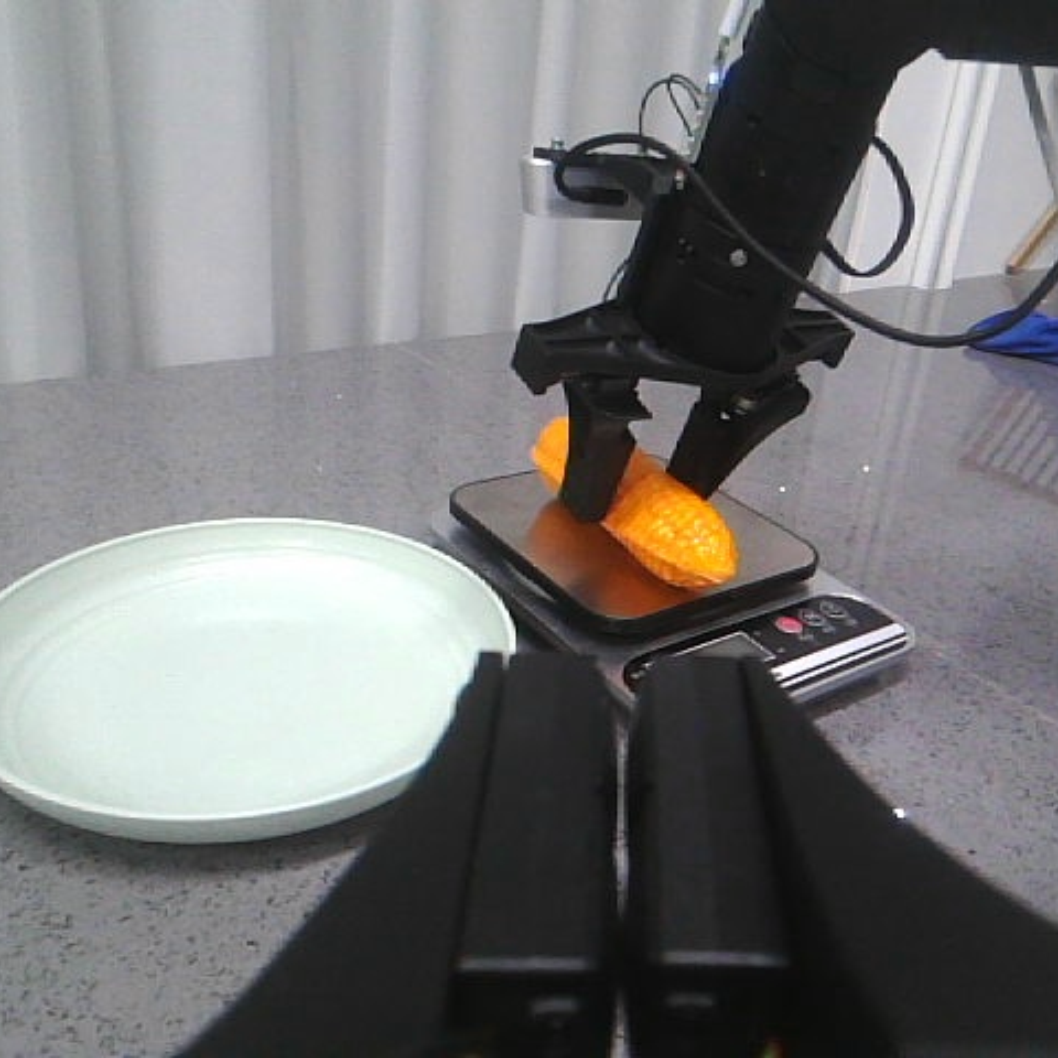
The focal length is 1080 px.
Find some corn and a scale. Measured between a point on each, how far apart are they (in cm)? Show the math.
Corn: at (675, 534), depth ≈ 44.3 cm
Scale: at (576, 589), depth ≈ 44.9 cm
Difference across the image ≈ 4.7 cm
Depth difference = 44.9 - 44.3 = 0.6 cm
Total distance = sqrt(difference across the image^2 + depth difference^2) = sqrt(4.7^2 + 0.6^2) = 4.7 cm
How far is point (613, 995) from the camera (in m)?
0.074
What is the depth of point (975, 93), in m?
1.139
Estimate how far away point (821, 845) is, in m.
0.076
